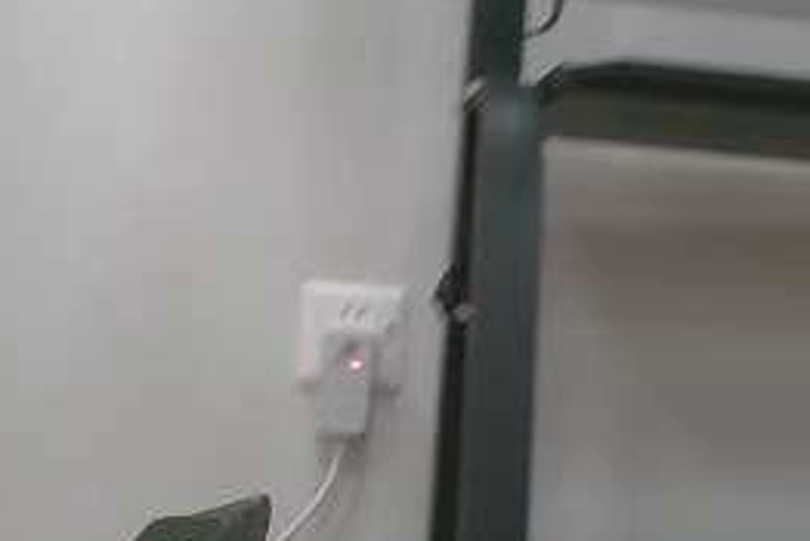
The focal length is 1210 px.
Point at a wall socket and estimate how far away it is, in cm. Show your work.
Location: (360, 310)
Endpoints: (298, 336), (403, 336)
Apparent span = 403 − 298 = 105 px
True span ≈ 8.5 cm
Depth = focal length × true span ÷ apparent span = 1210 × 8.5 ÷ 105 = 98.0 cm
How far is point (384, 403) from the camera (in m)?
0.992
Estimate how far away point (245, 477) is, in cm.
98.0
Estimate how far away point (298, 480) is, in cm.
98.8
